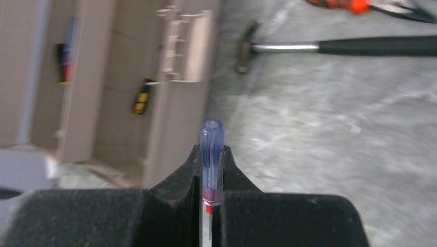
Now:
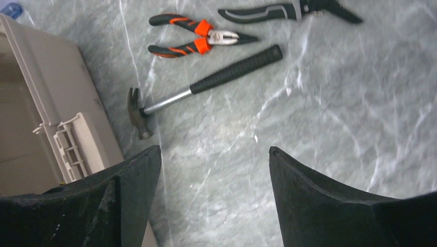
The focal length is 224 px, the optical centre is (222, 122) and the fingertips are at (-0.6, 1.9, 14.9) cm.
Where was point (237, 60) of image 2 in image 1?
[391, 36]
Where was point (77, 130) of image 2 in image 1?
[194, 28]
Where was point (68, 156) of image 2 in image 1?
[176, 45]
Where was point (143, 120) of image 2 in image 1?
[249, 54]
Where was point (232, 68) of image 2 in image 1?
[381, 41]
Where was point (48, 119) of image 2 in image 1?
[177, 4]
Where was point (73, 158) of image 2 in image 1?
[178, 50]
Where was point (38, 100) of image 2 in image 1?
out of view
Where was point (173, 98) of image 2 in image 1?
[292, 47]
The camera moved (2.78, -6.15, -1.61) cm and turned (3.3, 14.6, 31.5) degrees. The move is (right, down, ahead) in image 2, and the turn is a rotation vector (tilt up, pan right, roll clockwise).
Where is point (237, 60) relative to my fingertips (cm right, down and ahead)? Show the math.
In image 1: (391, 36)
Lens distortion: small
With the camera's turn undone = (391, 36) rotated by (-3.3, -14.6, -31.5) degrees = (260, 8)
Shift in y = 8 - 60 = -52 px
Pixels from centre = 8 - 122 = -114 px
Depth = (focal length · move down - pixels from centre · move ahead) / shift = (224 · (-6.15) - (-114) · (-1.61)) / (-52) = (-1377.6 - 183.54) / (-52) = -1561.14 / (-52) = 30.0 cm
Right of the camera = (x - centre x) · depth / focal length = (237 - 222) · 30.0 / 224 = 2.0 cm
Down from the camera = (y - centre y) · depth / focal length = (60 - 122) · 30.0 / 224 = -8.3 cm
From the fingertips = (right, down, depth) - fingertips = (2.0, -8.3, 30.0) - (-0.6, 1.9, 14.9) = (2.6, -10.2, 15.1) cm
Between the fingers? no
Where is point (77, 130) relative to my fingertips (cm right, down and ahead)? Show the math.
In image 1: (194, 28)
Lens distortion: small
With the camera's turn undone = (194, 28) rotated by (-3.3, -14.6, -31.5) degrees = (90, 81)
Shift in y = 81 - 130 = -49 px
Pixels from centre = 81 - 122 = -41 px
Depth = (focal length · move down - pixels from centre · move ahead) / shift = (224 · (-6.15) - (-41) · (-1.61)) / (-49) = (-1377.6 - 66.01) / (-49) = -1443.61 / (-49) = 29.5 cm
Right of the camera ≈ -19.3 cm
Down from the camera ≈ 1.1 cm
From the fingertips = (right, down, depth) - fingertips = (-19.3, 1.1, 29.5) - (-0.6, 1.9, 14.9) = (-18.7, -0.8, 14.6) cm
Between the fingers? no
